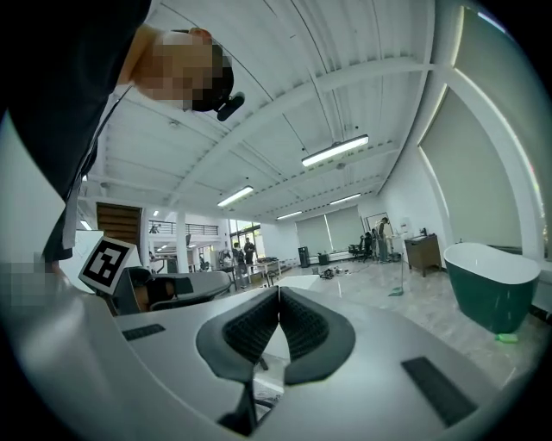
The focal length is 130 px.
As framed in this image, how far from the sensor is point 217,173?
99.50 inches

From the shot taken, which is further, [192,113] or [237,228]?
[237,228]

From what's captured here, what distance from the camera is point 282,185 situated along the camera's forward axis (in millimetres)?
3403

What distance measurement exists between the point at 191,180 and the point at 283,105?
6.920 feet

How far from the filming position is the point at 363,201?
15.071 feet

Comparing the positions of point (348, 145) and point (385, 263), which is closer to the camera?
point (348, 145)

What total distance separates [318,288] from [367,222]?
394.2 centimetres

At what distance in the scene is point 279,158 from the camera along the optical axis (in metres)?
2.44

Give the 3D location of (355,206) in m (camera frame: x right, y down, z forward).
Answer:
(3.107, -0.642, 4.761)

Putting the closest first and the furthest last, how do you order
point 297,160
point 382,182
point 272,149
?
point 272,149 < point 297,160 < point 382,182

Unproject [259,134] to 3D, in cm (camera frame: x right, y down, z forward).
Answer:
(-30.1, -136.5, 178.9)

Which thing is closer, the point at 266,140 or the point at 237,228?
the point at 266,140

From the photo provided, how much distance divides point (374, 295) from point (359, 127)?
9.990 ft

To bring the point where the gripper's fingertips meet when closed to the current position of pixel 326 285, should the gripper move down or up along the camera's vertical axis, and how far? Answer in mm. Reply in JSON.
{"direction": "down", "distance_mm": 1633}

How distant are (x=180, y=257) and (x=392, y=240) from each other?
20.993 ft

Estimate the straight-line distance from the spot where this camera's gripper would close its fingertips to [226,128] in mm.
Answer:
2152

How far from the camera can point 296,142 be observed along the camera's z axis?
6.808 ft

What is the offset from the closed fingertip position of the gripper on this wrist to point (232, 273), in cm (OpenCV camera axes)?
(-153.1, 166.3, 393.0)

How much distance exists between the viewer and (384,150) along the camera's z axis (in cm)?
217.0

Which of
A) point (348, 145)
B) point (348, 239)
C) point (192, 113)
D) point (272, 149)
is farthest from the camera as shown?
point (348, 239)

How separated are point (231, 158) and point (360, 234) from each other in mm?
5217

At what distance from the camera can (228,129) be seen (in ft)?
5.19

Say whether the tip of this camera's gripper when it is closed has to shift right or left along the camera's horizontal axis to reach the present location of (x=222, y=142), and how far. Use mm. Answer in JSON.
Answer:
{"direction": "left", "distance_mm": 855}

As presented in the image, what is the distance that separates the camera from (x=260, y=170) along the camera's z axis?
2738 mm

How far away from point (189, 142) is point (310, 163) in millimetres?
2036

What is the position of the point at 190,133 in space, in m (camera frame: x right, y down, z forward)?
(-1.278, -1.281, 1.449)

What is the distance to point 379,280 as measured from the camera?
2.43m
